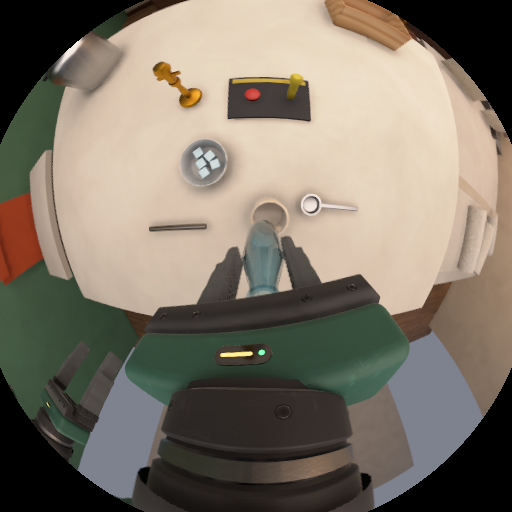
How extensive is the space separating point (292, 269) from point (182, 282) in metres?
0.475

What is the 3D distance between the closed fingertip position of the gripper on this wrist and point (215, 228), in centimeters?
27.3

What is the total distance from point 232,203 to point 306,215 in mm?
188

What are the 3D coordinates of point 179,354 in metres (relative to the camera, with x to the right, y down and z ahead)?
(-0.028, 0.036, 0.050)

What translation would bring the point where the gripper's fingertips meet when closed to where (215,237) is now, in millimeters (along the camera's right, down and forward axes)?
(-113, -44, 251)

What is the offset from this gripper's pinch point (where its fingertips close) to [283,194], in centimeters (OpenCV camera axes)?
(6.1, -14.4, 20.0)

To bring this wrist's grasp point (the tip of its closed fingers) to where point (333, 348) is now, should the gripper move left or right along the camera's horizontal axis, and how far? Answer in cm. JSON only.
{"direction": "right", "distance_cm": 1.7}

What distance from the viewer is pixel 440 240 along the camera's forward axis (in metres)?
0.399

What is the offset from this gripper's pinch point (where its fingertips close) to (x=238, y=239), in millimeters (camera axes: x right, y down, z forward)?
(-52, -38, 251)

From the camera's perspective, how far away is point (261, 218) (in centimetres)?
41.0

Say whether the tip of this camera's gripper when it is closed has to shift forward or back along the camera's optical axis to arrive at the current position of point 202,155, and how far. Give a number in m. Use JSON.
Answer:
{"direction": "forward", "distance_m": 0.144}

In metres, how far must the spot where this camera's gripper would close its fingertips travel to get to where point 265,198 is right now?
0.212

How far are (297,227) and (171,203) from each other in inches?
13.42

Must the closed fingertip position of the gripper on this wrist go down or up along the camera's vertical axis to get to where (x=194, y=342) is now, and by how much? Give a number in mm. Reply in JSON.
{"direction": "down", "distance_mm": 38}

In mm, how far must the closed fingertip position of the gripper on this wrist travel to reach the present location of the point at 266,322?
129

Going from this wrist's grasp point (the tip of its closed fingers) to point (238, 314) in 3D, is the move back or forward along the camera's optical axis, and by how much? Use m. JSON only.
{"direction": "back", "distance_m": 0.118}

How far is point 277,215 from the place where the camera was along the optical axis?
40.5 centimetres

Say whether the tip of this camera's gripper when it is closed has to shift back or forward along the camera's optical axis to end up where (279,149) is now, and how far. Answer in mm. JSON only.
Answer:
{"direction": "forward", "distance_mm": 154}

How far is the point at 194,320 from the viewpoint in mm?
69

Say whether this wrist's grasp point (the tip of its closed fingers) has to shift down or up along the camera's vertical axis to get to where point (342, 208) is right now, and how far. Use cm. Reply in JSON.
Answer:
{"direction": "up", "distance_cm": 11.6}
